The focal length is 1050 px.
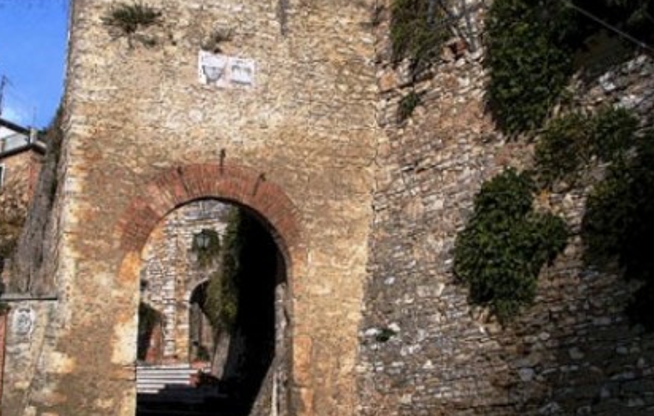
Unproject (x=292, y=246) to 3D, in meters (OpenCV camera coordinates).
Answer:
(-0.41, 0.47, 12.81)

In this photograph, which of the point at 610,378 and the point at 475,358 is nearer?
the point at 610,378

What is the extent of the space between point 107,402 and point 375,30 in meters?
5.91

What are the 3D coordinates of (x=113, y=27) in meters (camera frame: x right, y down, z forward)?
(-2.57, -2.17, 12.68)

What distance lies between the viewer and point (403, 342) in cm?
1215

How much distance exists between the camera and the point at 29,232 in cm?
1401

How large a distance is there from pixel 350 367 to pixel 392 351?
688 millimetres

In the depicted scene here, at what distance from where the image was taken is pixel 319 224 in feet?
42.6

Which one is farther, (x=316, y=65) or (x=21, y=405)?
(x=316, y=65)

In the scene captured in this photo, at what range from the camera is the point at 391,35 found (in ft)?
44.7

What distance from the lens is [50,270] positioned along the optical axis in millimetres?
12246

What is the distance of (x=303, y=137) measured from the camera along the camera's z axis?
1319 centimetres

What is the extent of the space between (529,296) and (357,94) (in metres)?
4.16

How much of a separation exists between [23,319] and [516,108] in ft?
19.3

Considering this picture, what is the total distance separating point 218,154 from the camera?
12.7 m

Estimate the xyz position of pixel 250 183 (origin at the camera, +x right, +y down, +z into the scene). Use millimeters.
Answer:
(-934, -299, 12785)

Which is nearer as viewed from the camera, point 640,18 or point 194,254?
point 640,18

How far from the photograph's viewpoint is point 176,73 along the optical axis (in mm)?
12842

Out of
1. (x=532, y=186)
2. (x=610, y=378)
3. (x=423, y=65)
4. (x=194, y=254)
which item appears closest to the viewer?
(x=610, y=378)

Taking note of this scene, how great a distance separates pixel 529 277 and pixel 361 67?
169 inches

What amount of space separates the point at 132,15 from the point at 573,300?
631 cm

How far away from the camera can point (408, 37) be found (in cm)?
1328

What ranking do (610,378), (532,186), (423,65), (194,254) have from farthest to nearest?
1. (194,254)
2. (423,65)
3. (532,186)
4. (610,378)
